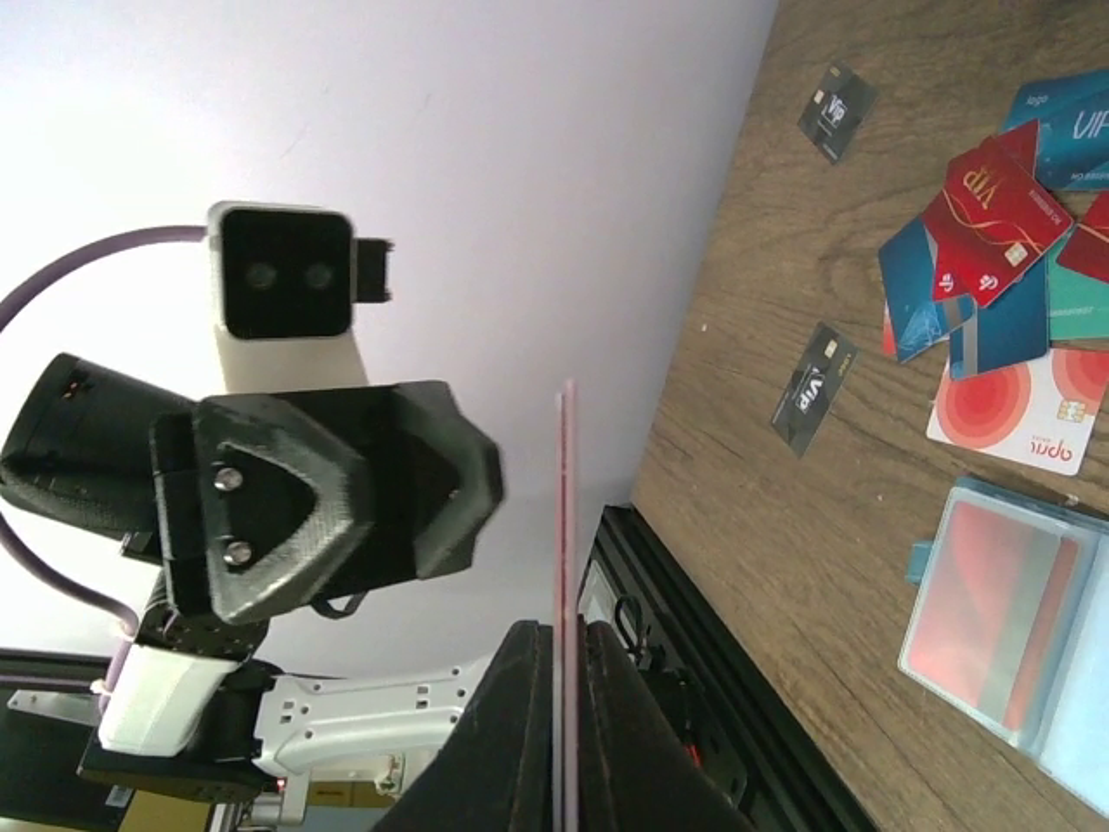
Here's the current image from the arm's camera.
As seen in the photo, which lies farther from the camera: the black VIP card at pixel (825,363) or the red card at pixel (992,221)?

black VIP card

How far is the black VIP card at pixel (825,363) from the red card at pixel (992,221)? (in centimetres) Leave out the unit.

14.0

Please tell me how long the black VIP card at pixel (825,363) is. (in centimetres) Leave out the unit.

8.3

